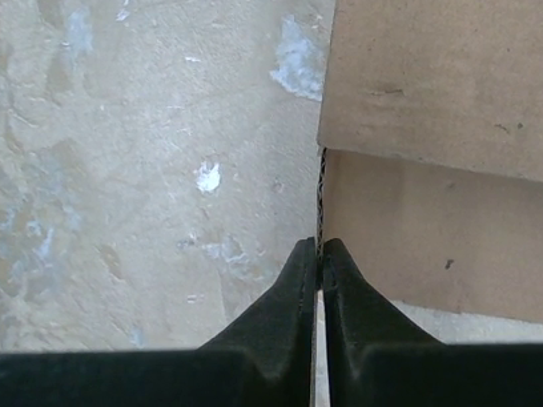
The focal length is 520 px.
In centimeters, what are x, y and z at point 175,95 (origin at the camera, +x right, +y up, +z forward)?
(-3.0, 3.4, 16.7)

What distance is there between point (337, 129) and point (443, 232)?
0.072m

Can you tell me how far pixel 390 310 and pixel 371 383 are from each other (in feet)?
0.196

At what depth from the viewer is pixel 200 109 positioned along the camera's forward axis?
0.549ft

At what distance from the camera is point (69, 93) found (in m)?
0.173

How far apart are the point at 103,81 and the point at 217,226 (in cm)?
5.9

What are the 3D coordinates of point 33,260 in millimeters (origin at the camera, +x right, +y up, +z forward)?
(-85, -20, 197)

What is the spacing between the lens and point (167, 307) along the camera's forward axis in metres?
0.195

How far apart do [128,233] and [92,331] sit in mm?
45

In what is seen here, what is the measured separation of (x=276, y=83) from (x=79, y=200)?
80 mm

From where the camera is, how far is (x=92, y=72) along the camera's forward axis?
16.9cm

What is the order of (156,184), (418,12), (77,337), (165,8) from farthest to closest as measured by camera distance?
1. (77,337)
2. (156,184)
3. (165,8)
4. (418,12)

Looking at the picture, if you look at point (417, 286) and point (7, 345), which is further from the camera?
point (7, 345)

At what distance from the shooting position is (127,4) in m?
0.160

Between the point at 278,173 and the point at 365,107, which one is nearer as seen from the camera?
the point at 365,107

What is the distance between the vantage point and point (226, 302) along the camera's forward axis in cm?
19.0

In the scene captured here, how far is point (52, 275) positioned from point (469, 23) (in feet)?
0.549

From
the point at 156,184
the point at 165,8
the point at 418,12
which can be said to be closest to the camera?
the point at 418,12

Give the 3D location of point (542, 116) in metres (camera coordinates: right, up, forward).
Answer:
(0.052, 0.017, 0.096)

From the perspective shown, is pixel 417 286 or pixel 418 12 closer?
pixel 418 12

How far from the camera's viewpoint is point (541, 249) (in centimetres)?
15.5

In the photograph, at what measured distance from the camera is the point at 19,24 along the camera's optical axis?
0.168 meters

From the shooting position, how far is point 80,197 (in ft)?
0.608
